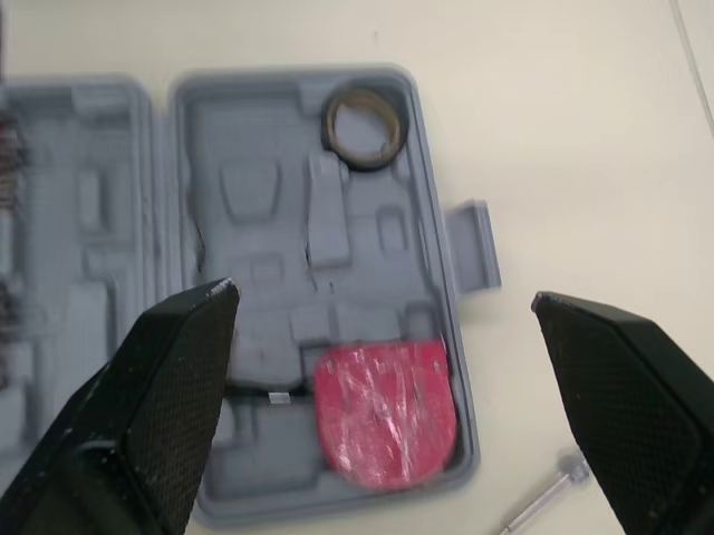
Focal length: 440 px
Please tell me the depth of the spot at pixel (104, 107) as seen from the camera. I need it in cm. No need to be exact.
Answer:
20 cm
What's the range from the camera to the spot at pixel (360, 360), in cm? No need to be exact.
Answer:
18 cm
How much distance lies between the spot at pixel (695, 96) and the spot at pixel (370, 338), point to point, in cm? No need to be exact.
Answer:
26 cm
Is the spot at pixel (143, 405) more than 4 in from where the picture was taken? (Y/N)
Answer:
N
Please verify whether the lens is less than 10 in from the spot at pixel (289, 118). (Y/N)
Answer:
Y
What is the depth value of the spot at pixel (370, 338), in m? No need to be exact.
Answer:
0.19 m
